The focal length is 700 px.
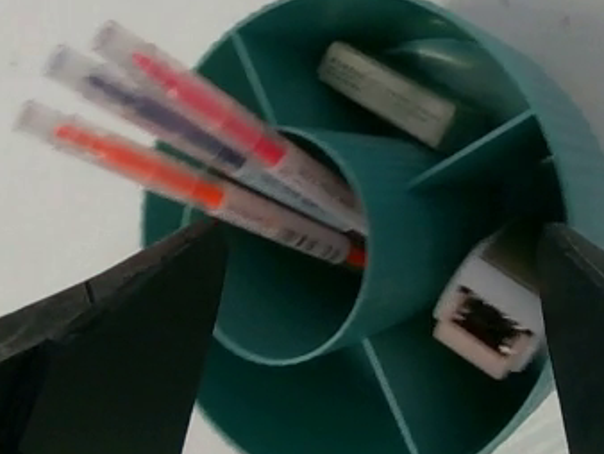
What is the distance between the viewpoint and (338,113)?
249 mm

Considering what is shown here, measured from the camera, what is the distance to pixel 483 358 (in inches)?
7.24

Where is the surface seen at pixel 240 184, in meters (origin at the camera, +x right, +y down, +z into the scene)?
(-0.017, -0.012, 0.198)

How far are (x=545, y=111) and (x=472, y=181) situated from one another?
0.166 feet

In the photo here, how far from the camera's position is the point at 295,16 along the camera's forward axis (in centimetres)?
22.2

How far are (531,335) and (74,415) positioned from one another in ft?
0.395

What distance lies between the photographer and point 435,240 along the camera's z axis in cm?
19.8

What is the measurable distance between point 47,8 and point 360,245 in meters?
0.298

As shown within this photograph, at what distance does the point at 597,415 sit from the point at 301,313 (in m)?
0.125

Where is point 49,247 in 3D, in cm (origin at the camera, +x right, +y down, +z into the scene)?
(-14.4, 1.1, 43.2)

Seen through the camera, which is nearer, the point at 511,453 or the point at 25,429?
the point at 25,429

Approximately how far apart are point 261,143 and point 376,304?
50mm

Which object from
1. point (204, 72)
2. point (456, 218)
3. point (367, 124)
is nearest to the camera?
point (456, 218)

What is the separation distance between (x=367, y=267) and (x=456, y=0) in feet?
0.510

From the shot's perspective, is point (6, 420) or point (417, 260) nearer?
point (6, 420)

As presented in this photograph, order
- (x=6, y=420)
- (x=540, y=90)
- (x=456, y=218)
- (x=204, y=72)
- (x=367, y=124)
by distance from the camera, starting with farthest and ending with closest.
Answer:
1. (x=367, y=124)
2. (x=204, y=72)
3. (x=456, y=218)
4. (x=540, y=90)
5. (x=6, y=420)

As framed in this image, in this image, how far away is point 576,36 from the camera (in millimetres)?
249

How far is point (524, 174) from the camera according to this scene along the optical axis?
23.8cm

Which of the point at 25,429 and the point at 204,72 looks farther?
the point at 204,72

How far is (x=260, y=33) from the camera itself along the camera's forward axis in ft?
0.745

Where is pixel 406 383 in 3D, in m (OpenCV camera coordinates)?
(0.030, 0.044, 0.204)

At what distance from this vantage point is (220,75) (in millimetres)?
238

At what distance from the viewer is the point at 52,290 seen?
43.2 centimetres
